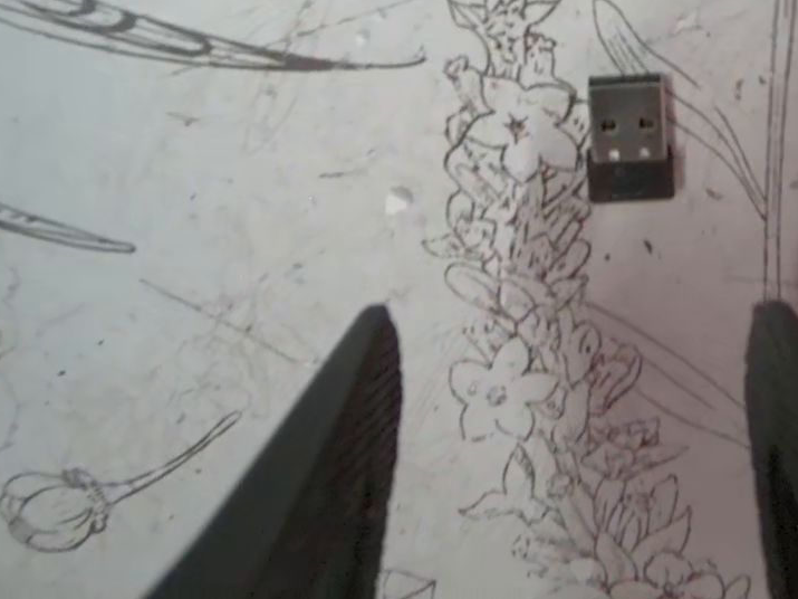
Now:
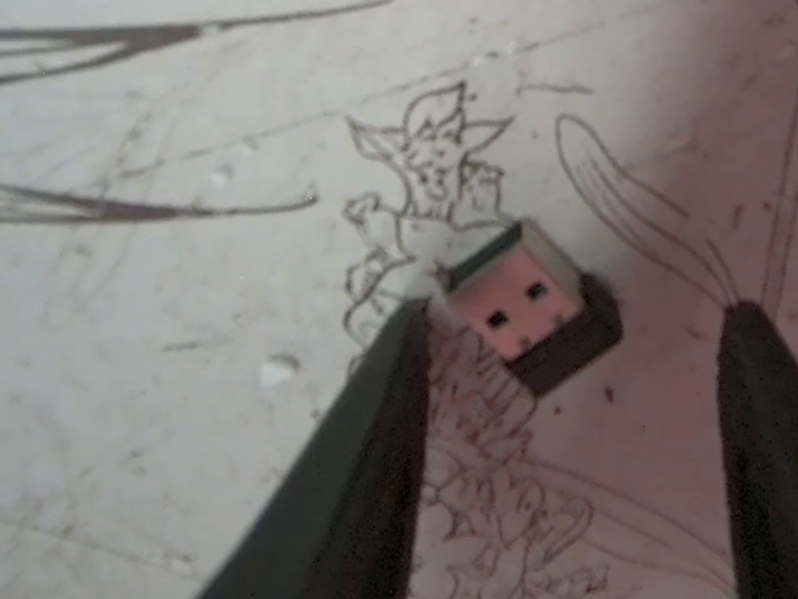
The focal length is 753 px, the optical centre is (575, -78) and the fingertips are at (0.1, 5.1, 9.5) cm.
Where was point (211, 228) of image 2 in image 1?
[354, 79]
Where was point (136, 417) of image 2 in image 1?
[300, 233]
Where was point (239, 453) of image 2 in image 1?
[369, 272]
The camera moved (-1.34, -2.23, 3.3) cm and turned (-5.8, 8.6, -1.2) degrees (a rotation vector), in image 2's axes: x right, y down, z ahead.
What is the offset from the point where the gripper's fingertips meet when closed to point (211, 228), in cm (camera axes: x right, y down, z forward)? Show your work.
Match in image 1: (354, 79)
Lens distortion: small
Without the rotation = (354, 79) rotated by (5.8, -8.6, 1.2) degrees = (227, 1)
Disparity in y = 1 − 228 = -227 px
Pixels from centre = 1 − (-78) = 79 px
Depth = (focal length × move down − pixels from centre × move ahead) ÷ disparity = (753 × (-2.23) − 79 × 3.3) ÷ (-227) = (-1679.19 − 260.7) ÷ (-227) = -1939.89 ÷ (-227) = 8.5 cm
Right of the camera ≈ -4.1 cm
Down from the camera ≈ 3.2 cm
From the fingertips = (right, down, depth) − fingertips = (-4.1, 3.2, 8.5) − (0.1, 5.1, 9.5) = (-4.2, -1.9, -1.0) cm
Between the fingers? no
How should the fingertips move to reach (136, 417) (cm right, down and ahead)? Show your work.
Match in image 1: (300, 233)
Lens distortion: small
Without the rotation = (300, 233) rotated by (5.8, -8.6, 1.2) degrees = (170, 158)
Disparity in y = 158 − 417 = -259 px
Pixels from centre = 158 − (-78) = 236 px
Depth = (focal length × move down − pixels from centre × move ahead) ÷ disparity = (753 × (-2.23) − 236 × 3.3) ÷ (-259) = (-1679.19 − 778.8) ÷ (-259) = -2457.99 ÷ (-259) = 9.5 cm
Right of the camera ≈ -5.5 cm
Down from the camera ≈ 5.8 cm
From the fingertips = (right, down, depth) − fingertips = (-5.5, 5.8, 9.5) − (0.1, 5.1, 9.5) = (-5.6, 0.7, 0.0) cm
Between the fingers? no
